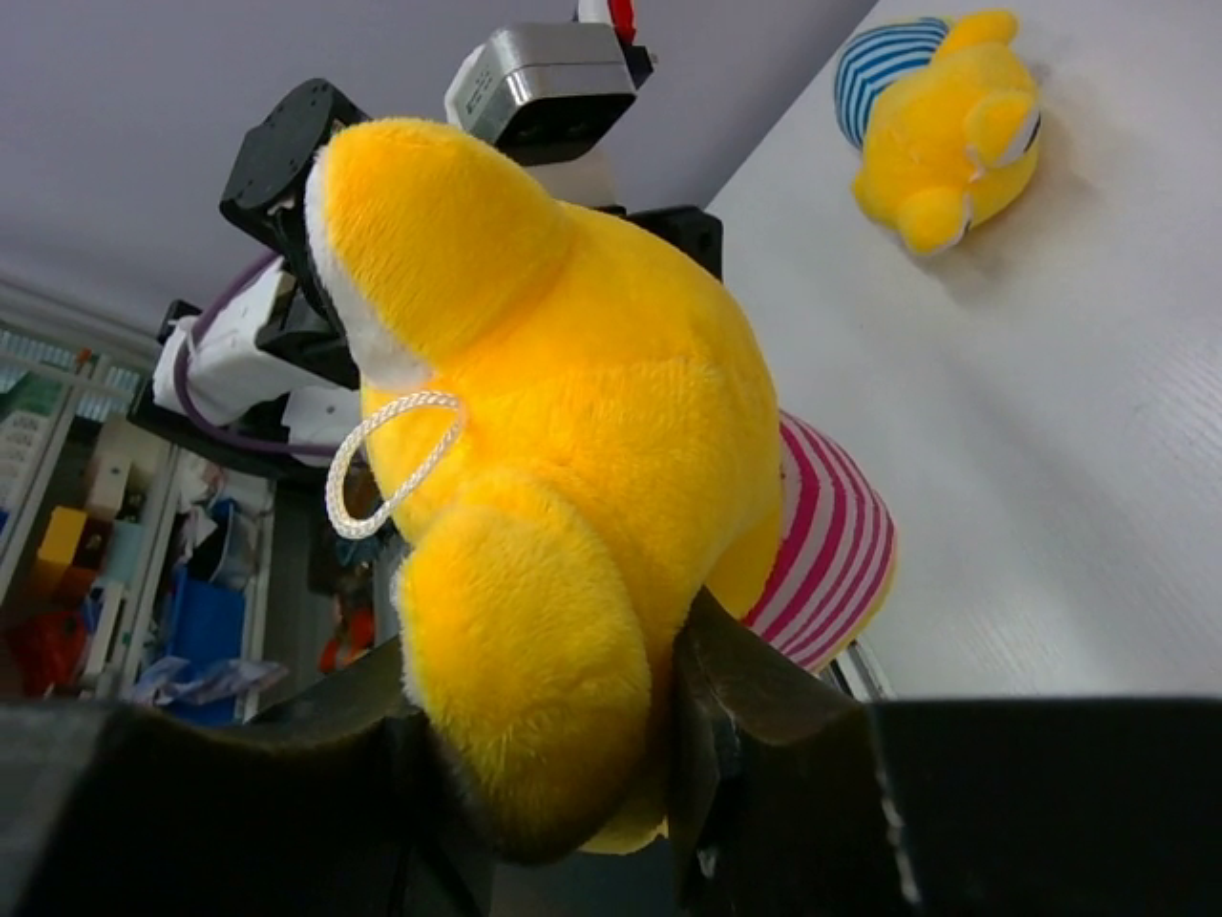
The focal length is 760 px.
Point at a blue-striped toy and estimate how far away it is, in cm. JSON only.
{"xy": [936, 94], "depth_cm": 42.7}
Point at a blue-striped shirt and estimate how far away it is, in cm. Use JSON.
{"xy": [884, 52], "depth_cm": 48.6}
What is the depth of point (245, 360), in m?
0.460
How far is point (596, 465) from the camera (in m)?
0.096
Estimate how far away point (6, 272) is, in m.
0.689
